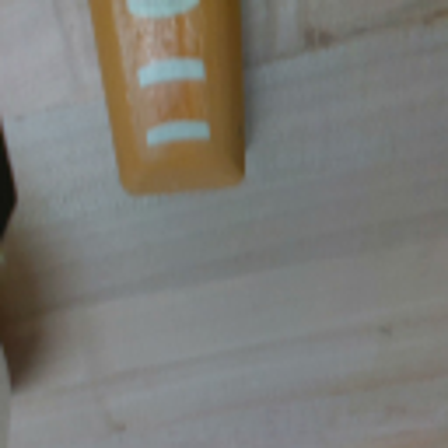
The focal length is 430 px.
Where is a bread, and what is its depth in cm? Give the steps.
Location: (173, 92)
Edge pixels: (107, 98), (244, 92)
Size in pixels = √((244 - 107)² + (98 - 92)²) = 137 px
Physical size ≈ 4.4 cm
Depth = focal length · physical size / size in pixels = 430 · 4.4 / 137 = 13.8 cm
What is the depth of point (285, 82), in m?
0.160
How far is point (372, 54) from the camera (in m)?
0.157
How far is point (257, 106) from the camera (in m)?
0.164
